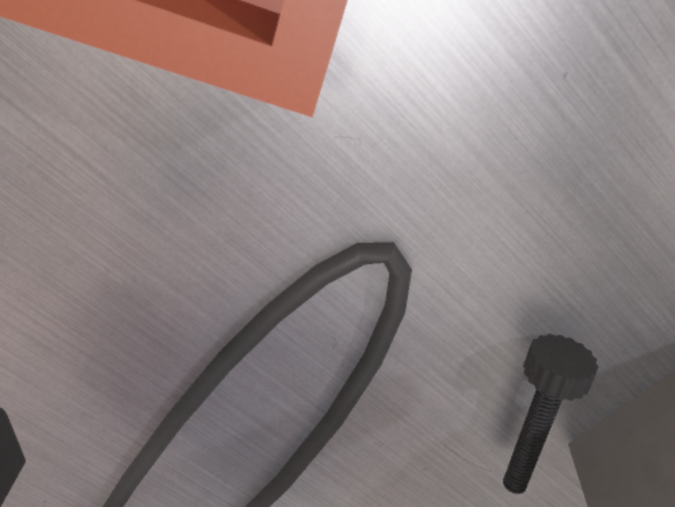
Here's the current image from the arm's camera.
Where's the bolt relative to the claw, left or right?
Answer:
Right.
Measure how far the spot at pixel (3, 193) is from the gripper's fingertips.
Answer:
84 millimeters.
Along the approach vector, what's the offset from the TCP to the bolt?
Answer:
28 millimeters.
